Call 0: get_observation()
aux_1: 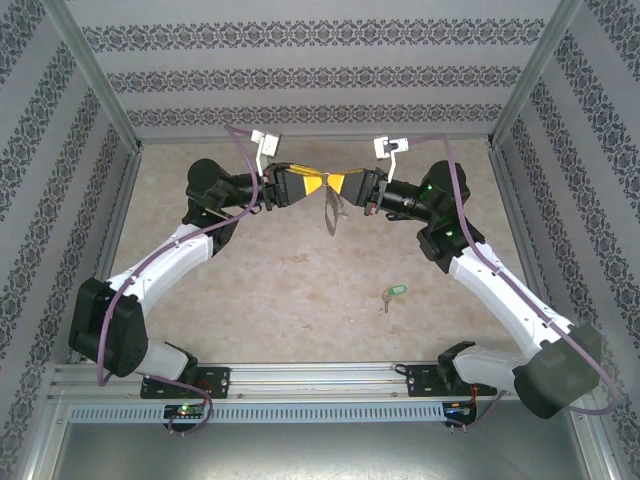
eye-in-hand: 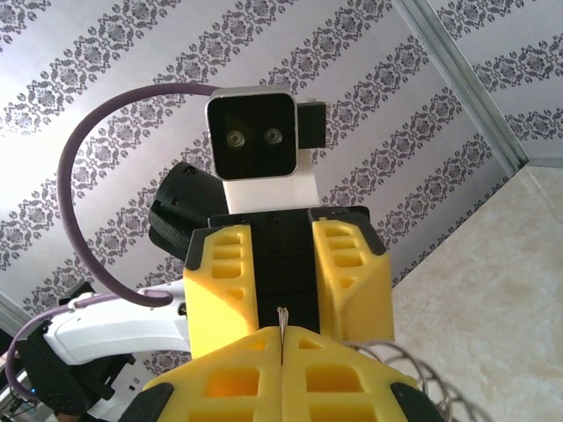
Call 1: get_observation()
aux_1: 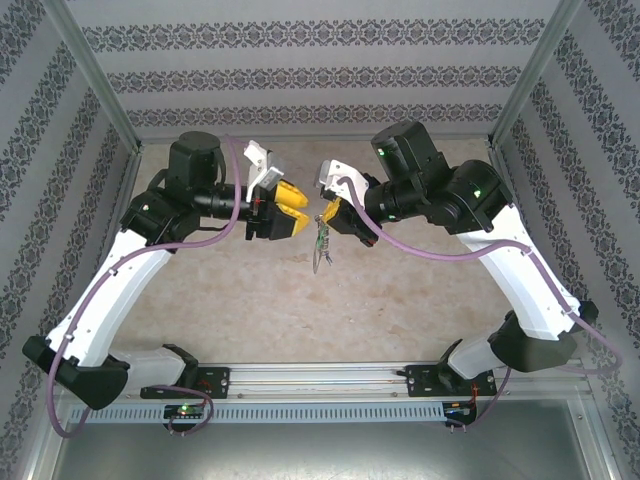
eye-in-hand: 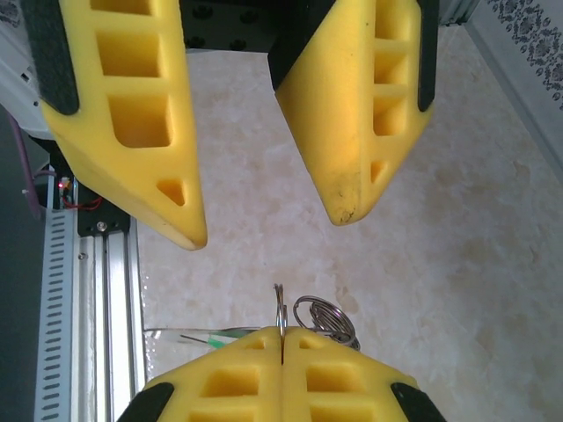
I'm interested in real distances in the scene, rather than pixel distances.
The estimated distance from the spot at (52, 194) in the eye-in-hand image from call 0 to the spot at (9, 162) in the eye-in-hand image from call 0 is 9 cm.
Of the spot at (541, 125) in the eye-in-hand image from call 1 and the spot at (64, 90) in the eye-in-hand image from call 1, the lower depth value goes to the spot at (64, 90) in the eye-in-hand image from call 1.
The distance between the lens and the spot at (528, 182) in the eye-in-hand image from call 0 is 70 cm.
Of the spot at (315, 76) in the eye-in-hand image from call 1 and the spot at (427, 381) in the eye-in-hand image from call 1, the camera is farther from the spot at (427, 381) in the eye-in-hand image from call 1.
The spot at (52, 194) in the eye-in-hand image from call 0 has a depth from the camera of 68 cm.
